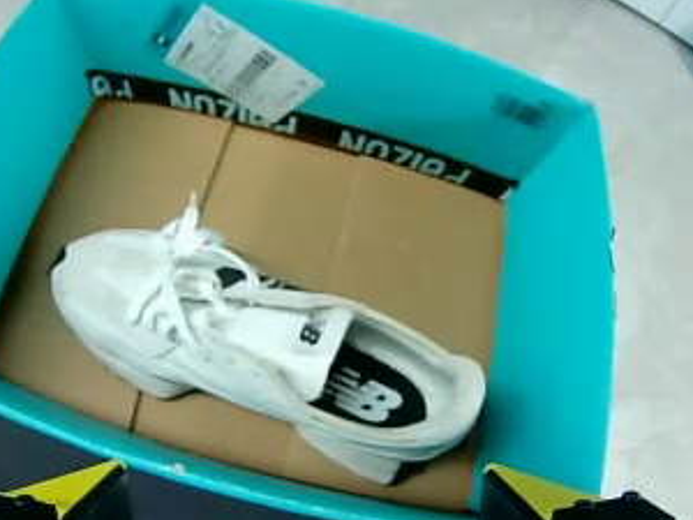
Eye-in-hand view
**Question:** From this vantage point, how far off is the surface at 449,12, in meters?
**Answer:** The camera depth at the surface at 449,12 is 1.744 meters.

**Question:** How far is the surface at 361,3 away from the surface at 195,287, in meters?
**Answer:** From the surface at 361,3 to the surface at 195,287 it is 1.716 meters.

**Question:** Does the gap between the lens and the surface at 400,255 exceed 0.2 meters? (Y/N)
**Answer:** Y.

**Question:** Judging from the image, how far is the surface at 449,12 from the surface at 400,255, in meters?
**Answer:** As the crow flies, the surface at 449,12 to the surface at 400,255 is 1.709 meters.

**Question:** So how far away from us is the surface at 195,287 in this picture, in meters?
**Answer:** The camera sees the surface at 195,287 at a depth of 0.273 meters.

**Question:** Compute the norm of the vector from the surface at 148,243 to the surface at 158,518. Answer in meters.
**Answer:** distance from the surface at 148,243 to the surface at 158,518 is roughly 0.191 meters

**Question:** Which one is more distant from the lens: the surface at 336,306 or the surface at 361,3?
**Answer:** Measured from the camera, the farther of the surface at 336,306 and the surface at 361,3 is the surface at 361,3.

